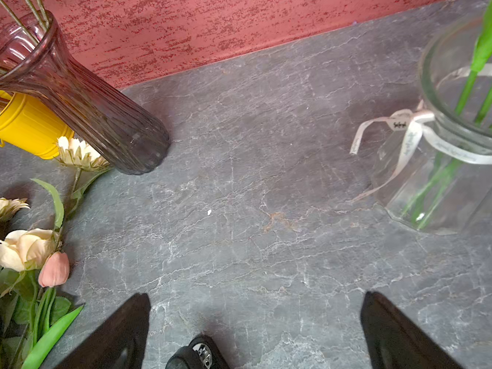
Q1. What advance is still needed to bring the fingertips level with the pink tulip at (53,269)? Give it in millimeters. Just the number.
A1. 189

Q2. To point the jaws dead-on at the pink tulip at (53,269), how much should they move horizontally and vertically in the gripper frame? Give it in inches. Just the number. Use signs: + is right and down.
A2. (-11.1, 7.5)

